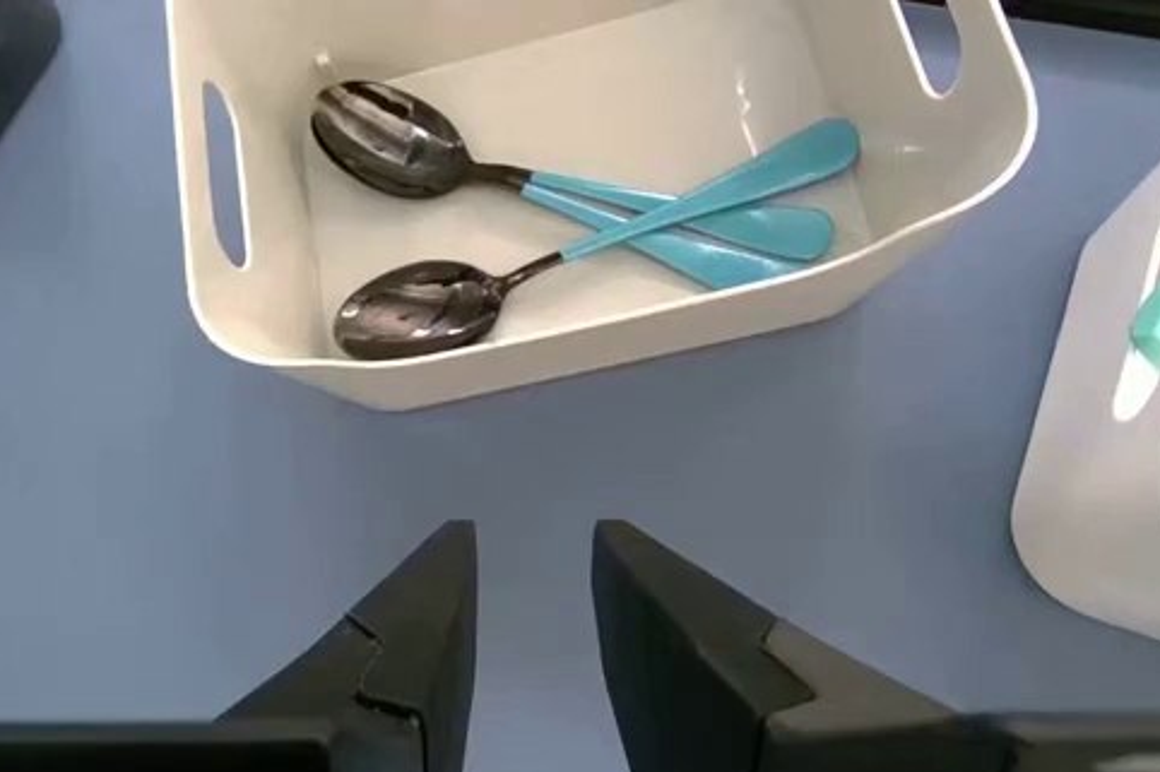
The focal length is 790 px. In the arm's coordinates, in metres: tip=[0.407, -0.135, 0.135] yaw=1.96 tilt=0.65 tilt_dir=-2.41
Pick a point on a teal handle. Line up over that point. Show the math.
Teal handle: at (814, 155)
Spot straight below the gripper: (627, 596)
Error right in the image ≈ 0.064 m
Error up in the image ≈ 0.135 m
Image right, in the arm's axes = (cos(yaw), sin(yaw)) = (cos(1.96), sin(1.96)) = (-0.379, 0.925)
Image up, in the arm's axes = (-sin(yaw), cos(yaw)) = (-0.925, -0.379)
Move = error right × image right + error up × image up = 0.064 × (-0.379, 0.925) + 0.135 × (-0.925, -0.379) = (-0.149, 0.008) m
Target = tip + move = (0.407, -0.135) + (-0.149, 0.008) = (0.258, -0.127) m
Length of the move = √((-0.149)² + 0.008²) = 0.149 m
Lined up before the move (within 0.02 m)? 0.149 ≥ 0.02, so no
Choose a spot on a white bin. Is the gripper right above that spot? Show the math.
White bin: at (629, 92)
Spot straight below the gripper: (627, 596)
Error right in the image ≈ 0.008 m
Error up in the image ≈ 0.170 m
Image right, in the arm's axes = (cos(yaw), sin(yaw)) = (cos(1.96), sin(1.96)) = (-0.379, 0.925)
Image up, in the arm's axes = (-sin(yaw), cos(yaw)) = (-0.925, -0.379)
Move = error right × image right + error up × image up = 0.008 × (-0.379, 0.925) + 0.170 × (-0.925, -0.379) = (-0.160, -0.057) m
Target = tip + move = (0.407, -0.135) + (-0.160, -0.057) = (0.247, -0.192) m
Length of the move = √((-0.160)² + (-0.057)²) = 0.170 m
Lined up (within 0.02 m)? 0.170 ≥ 0.02, so no
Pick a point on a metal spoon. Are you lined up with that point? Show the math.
Metal spoon: at (424, 311)
Spot straight below the gripper: (627, 596)
Error right in the image ≈ -0.057 m
Error up in the image ≈ 0.086 m
Image right, in the arm's axes = (cos(yaw), sin(yaw)) = (cos(1.96), sin(1.96)) = (-0.379, 0.925)
Image up, in the arm's axes = (-sin(yaw), cos(yaw)) = (-0.925, -0.379)
Move = error right × image right + error up × image up = -0.057 × (-0.379, 0.925) + 0.086 × (-0.925, -0.379) = (-0.058, -0.085) m
Target = tip + move = (0.407, -0.135) + (-0.058, -0.085) = (0.349, -0.220) m
Length of the move = √((-0.058)² + (-0.085)²) = 0.103 m
Lined up (within 0.02 m)? 0.103 ≥ 0.02, so no
